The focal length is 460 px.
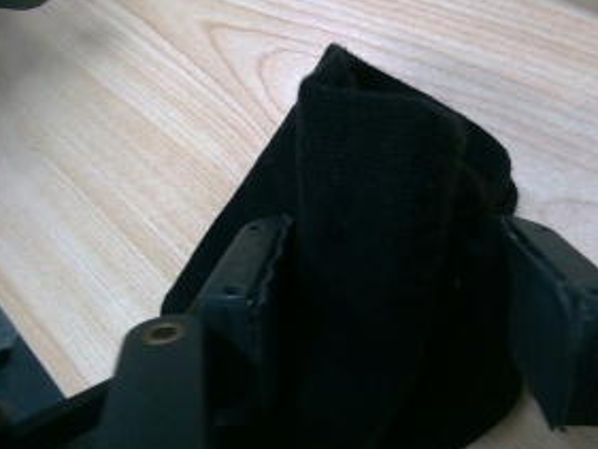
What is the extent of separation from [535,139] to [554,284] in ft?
0.191

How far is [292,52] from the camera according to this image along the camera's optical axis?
15.0cm

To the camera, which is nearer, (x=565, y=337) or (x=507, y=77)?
(x=565, y=337)

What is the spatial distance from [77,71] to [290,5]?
95mm

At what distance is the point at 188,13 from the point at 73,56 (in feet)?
0.185

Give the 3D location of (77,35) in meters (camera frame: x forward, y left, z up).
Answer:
(0.200, 0.090, 0.078)

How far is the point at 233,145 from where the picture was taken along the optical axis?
15.2 cm

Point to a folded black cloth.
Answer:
(373,179)

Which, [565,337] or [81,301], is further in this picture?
[81,301]

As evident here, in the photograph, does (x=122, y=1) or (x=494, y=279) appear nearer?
(x=494, y=279)

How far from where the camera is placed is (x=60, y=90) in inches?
7.75

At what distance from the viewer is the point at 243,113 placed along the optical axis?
0.503 feet

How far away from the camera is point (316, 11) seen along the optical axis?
0.488 feet

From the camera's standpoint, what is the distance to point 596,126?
0.343 ft

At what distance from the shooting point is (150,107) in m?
0.172

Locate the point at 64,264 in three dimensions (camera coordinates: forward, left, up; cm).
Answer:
(17.4, 8.2, -1.4)

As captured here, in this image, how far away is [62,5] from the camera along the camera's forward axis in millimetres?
209
